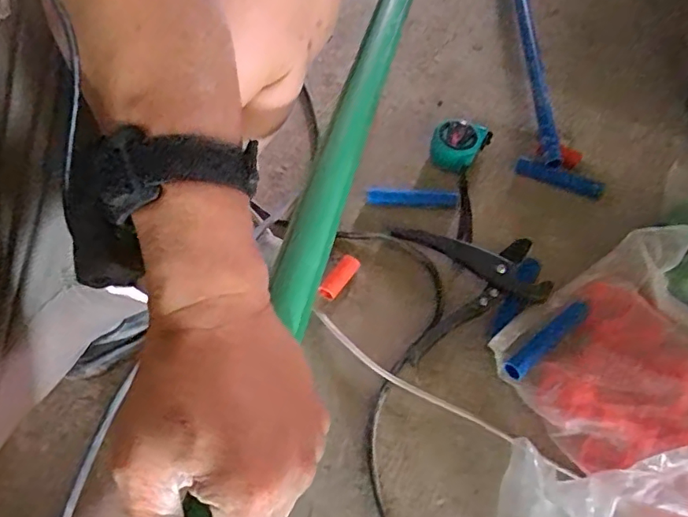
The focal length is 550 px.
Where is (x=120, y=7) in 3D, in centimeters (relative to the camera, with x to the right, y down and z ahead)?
(-10.1, -11.3, 24.8)

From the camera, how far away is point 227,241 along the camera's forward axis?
246 millimetres

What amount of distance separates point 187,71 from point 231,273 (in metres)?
0.095

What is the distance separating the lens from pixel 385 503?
49.8 cm

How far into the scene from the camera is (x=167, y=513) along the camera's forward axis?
0.223 metres

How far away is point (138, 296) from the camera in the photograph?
1.261 ft

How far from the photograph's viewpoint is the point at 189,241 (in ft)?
0.771

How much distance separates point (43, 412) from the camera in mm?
562

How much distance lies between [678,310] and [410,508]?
324 mm

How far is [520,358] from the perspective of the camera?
52.9 centimetres

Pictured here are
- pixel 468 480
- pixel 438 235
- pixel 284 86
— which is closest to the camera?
pixel 284 86

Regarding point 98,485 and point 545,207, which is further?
point 545,207

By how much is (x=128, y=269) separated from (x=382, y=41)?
1.052ft

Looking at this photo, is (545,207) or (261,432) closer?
(261,432)

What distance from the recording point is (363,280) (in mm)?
622

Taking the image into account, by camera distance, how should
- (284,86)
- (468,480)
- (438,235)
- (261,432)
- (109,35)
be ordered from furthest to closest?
(438,235) → (468,480) → (284,86) → (109,35) → (261,432)

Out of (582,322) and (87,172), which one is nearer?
(87,172)

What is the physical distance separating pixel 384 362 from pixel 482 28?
54.1 cm

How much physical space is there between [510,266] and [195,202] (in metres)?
0.419

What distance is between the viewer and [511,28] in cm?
79.8

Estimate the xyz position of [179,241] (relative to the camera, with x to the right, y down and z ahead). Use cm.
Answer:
(-7.0, -0.7, 23.3)

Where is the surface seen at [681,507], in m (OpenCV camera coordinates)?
(0.249, 0.183, 0.406)

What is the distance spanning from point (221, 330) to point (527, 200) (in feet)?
1.775
